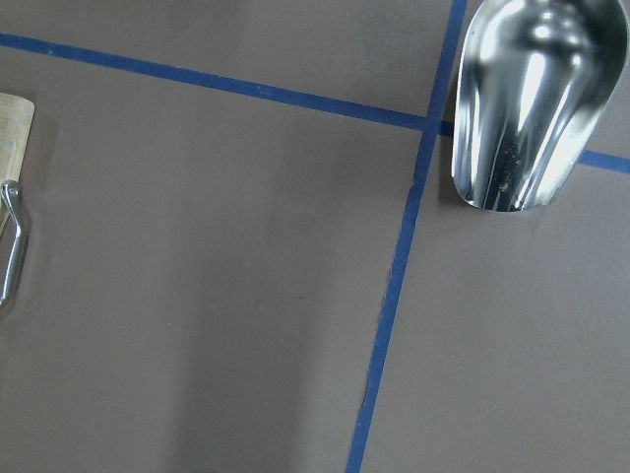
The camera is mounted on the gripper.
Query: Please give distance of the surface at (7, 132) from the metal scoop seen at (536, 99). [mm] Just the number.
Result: 364
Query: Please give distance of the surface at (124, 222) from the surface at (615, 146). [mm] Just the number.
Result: 349
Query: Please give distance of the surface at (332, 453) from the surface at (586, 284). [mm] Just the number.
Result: 210
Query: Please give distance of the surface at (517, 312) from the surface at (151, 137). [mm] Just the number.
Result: 288
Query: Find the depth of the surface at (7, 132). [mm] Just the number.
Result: 326
